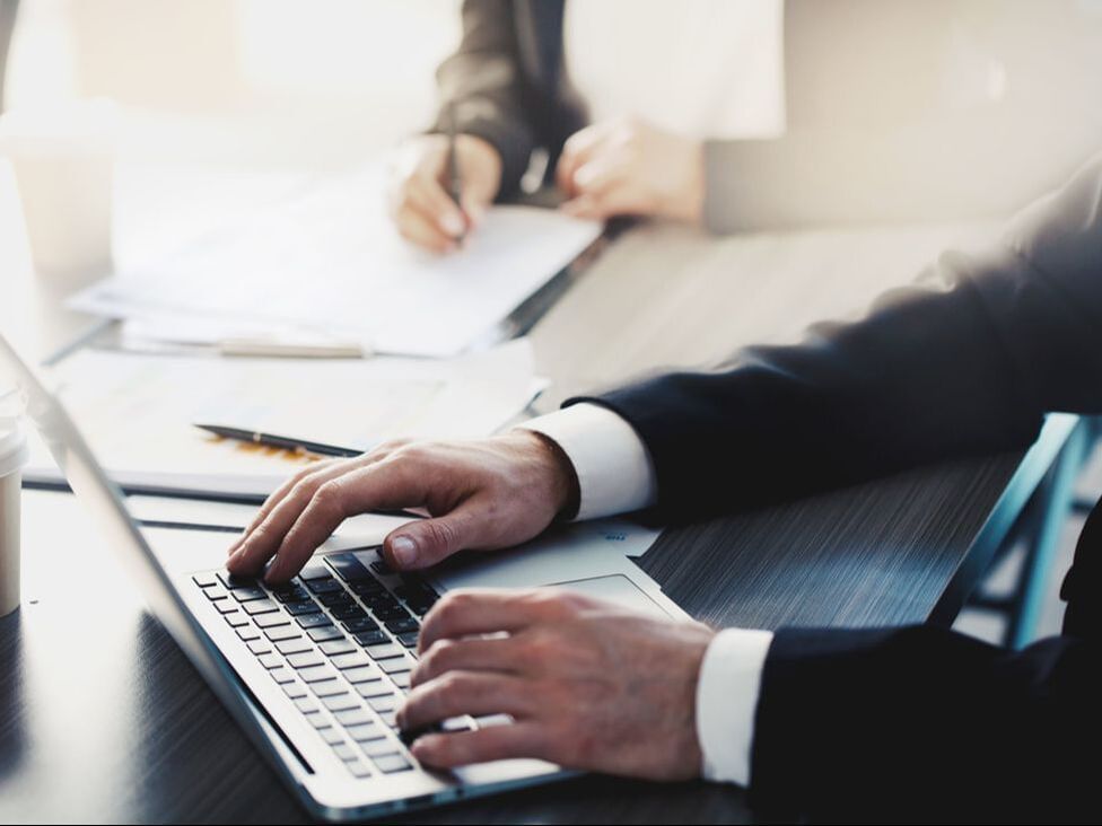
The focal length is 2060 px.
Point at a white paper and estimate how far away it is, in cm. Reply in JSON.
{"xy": [350, 274], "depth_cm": 145.7}
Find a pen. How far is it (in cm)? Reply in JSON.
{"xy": [278, 440], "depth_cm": 116.2}
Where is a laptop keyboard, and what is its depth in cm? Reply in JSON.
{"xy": [334, 649], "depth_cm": 94.8}
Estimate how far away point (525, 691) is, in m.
0.88
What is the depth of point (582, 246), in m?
1.52
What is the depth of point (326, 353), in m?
1.30
